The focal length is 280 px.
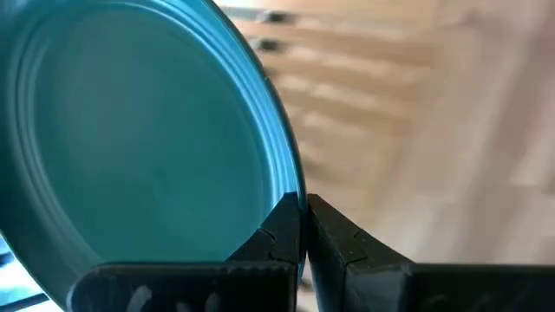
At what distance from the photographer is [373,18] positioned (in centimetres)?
38.6

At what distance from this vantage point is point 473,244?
0.322m

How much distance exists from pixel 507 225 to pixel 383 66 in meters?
0.239

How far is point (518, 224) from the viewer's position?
30.3 cm

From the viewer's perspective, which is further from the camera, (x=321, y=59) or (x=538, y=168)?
(x=321, y=59)

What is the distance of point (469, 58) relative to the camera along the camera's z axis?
1.085 feet

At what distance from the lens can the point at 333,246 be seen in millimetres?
68

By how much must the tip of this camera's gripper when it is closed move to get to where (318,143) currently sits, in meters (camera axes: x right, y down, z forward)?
(0.049, -0.042, 0.313)

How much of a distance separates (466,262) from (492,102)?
187 millimetres

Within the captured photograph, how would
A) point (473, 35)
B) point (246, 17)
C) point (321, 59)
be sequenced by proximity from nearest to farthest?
point (473, 35) < point (321, 59) < point (246, 17)

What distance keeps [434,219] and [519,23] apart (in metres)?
0.239

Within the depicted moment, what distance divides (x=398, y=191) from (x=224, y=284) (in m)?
0.368

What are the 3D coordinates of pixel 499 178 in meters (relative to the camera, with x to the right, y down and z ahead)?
(0.248, 0.023, 0.312)

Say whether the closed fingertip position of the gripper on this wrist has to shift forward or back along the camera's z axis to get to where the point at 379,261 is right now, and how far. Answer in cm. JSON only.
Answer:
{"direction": "back", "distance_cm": 5.1}

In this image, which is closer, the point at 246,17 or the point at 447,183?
the point at 447,183

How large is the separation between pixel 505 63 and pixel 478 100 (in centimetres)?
4.7

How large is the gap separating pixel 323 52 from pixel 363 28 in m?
0.065

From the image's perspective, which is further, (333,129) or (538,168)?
(333,129)

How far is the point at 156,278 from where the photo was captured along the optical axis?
0.035m

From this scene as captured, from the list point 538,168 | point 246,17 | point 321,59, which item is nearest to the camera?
point 538,168

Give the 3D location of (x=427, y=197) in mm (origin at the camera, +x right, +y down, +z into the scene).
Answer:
(185, 48, 347)

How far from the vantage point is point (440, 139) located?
0.343 meters

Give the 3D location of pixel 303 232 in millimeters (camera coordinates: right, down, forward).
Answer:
(8, 24, 91)

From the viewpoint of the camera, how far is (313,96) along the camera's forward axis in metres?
0.429

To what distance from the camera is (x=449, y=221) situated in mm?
335

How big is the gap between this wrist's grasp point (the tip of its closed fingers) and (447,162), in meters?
0.300

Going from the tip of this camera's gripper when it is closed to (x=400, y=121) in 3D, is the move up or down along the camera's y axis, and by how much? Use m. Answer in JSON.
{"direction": "up", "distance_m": 0.067}
